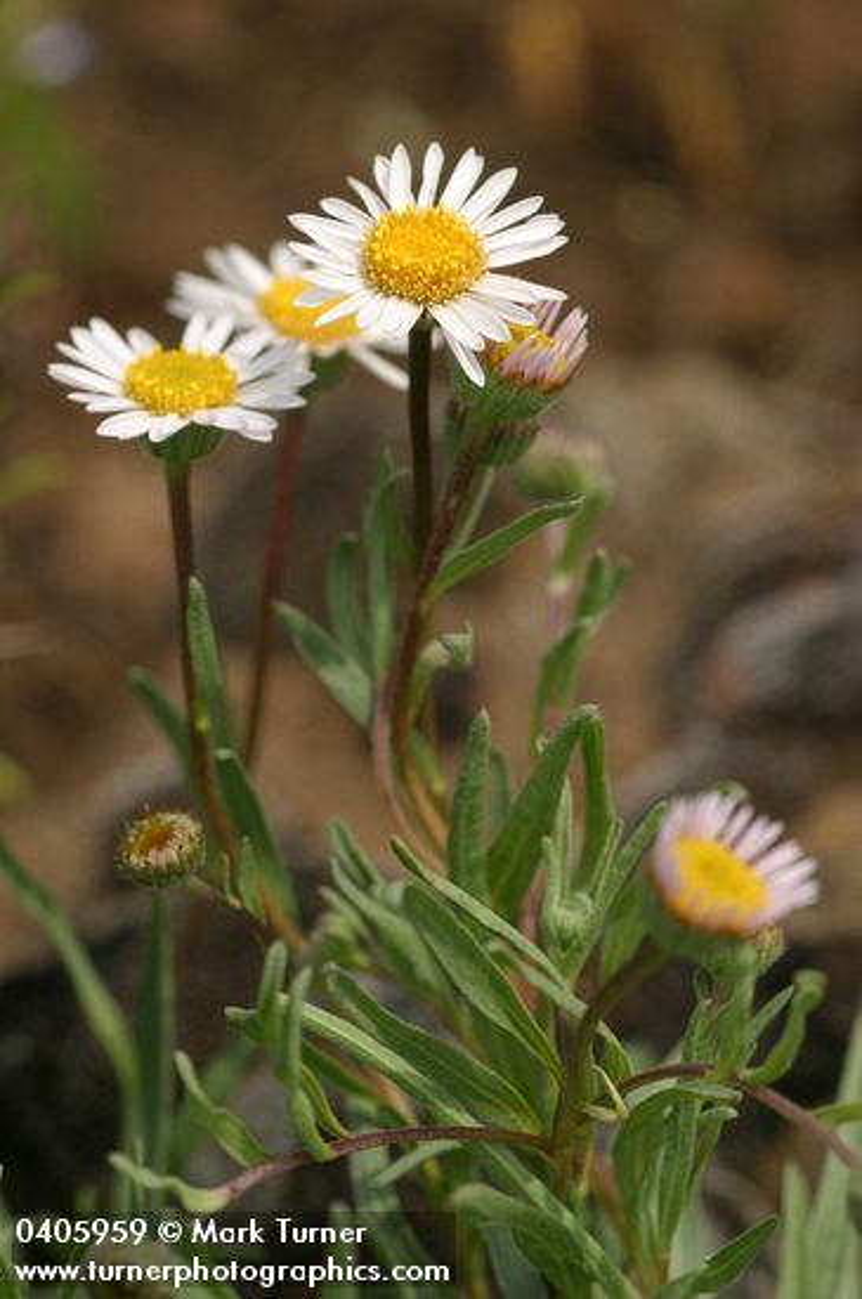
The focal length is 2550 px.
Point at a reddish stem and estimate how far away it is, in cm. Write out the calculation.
Pixel: (272, 577)
Opposite edges: (249, 766), (296, 412)
Size in pixels = √((296 − 249)² + (766 − 412)²) = 357 px
Actual size ≈ 3.8 cm
Distance = focal length × actual size / size in pixels = 2550 × 3.8 / 357 = 27.1 cm
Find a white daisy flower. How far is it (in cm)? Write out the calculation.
Pixel: (431, 253)
Opposite edges: (294, 244), (558, 246)
Size in pixels = √((558 − 294)² + (246 − 244)²) = 264 px
Actual size ≈ 2.4 cm
Distance = focal length × actual size / size in pixels = 2550 × 2.4 / 264 = 23.2 cm
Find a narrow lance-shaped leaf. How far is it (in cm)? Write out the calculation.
Pixel: (383, 563)
Opposite edges: (379, 679), (386, 457)
Size in pixels = √((386 − 379)² + (679 − 457)²) = 222 px
Actual size ≈ 2.3 cm
Distance = focal length × actual size / size in pixels = 2550 × 2.3 / 222 = 26.4 cm
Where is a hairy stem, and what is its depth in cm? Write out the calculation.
Pixel: (419, 634)
Opposite edges: (428, 837), (475, 431)
Size in pixels = √((475 − 428)² + (837 − 431)²) = 409 px
Actual size ≈ 3.9 cm
Distance = focal length × actual size / size in pixels = 2550 × 3.9 / 409 = 24.3 cm
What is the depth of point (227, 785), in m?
0.261
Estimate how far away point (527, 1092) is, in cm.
24.6
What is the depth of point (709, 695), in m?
0.362
